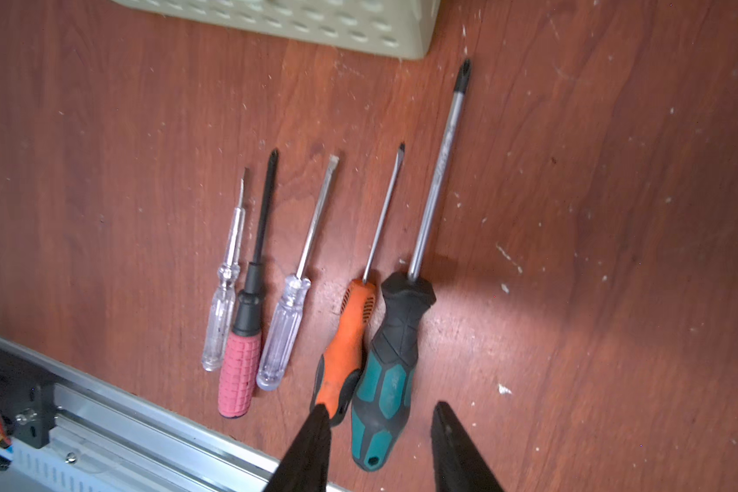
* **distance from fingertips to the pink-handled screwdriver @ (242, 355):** 0.13 metres
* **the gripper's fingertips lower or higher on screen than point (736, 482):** higher
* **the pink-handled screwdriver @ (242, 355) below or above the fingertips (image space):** above
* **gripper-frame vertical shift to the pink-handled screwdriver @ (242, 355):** down by 0.05 metres
